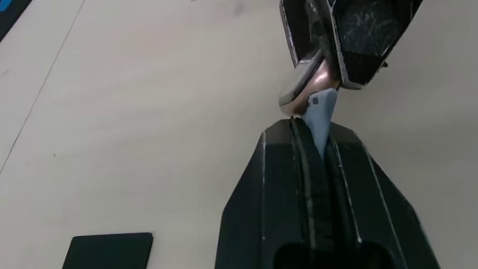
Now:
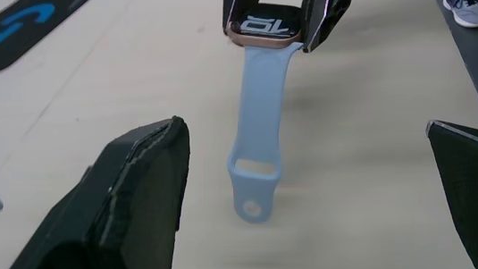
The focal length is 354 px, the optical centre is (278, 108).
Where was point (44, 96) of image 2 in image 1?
[13, 119]
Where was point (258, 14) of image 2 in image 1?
moved
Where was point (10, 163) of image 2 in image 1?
out of view
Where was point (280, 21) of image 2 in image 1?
moved
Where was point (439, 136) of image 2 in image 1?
on the gripper
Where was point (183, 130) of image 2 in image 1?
on the gripper
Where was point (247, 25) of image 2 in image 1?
moved
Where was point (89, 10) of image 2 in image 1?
out of view
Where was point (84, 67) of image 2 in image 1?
[56, 72]
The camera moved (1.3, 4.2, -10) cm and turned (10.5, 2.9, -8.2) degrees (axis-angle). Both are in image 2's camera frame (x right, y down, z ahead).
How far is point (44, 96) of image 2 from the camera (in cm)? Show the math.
In image 1: (13, 119)
Lens distortion: small
With the camera's turn undone = (13, 119) rotated by (-10.5, -2.9, 8.2) degrees = (-23, 145)
Parallax in x = -23 - 44 = -67 px
Pixels from centre = -23 - 278 = -301 px
Depth = (focal length * move right - pixels from centre * move ahead) / parallax = (354 * 1.3 - (-301) * (-10)) / (-67) = (460.2 - 3010) / (-67) = -2549.8 / (-67) = 38.1 cm
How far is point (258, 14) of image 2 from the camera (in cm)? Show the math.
In image 1: it moved, so can't triangulate
Depth ~ 16.9 cm
